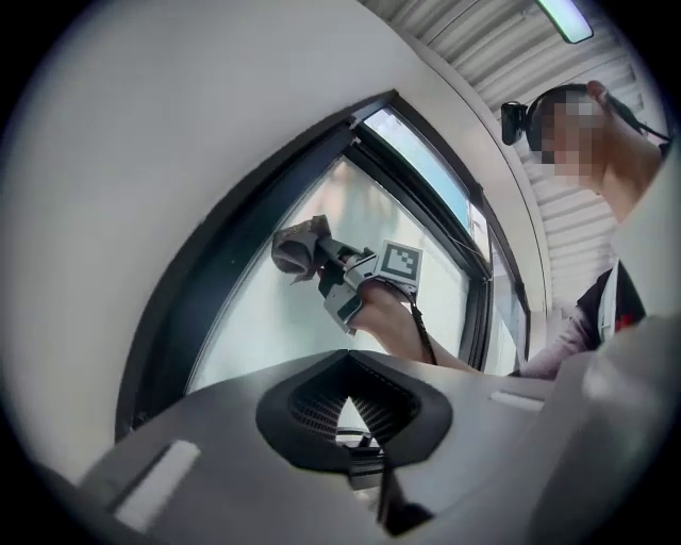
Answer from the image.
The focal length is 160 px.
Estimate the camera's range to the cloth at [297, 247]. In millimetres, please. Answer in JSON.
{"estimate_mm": 263}
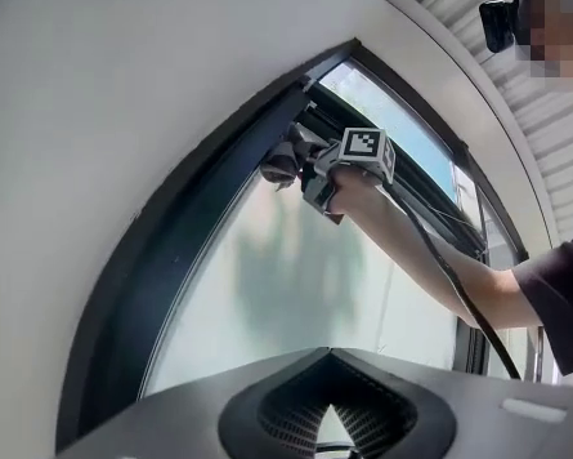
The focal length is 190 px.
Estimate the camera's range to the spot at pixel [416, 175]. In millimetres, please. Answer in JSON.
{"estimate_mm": 483}
